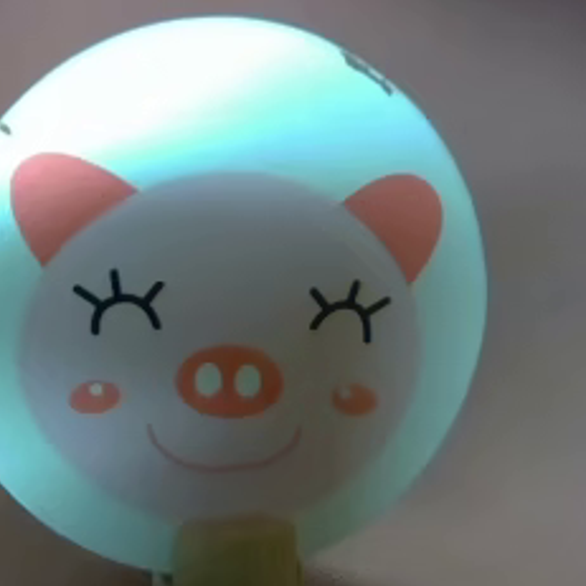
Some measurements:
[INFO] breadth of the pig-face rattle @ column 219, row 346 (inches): 1.5
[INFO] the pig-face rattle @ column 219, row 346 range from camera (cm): 8.0
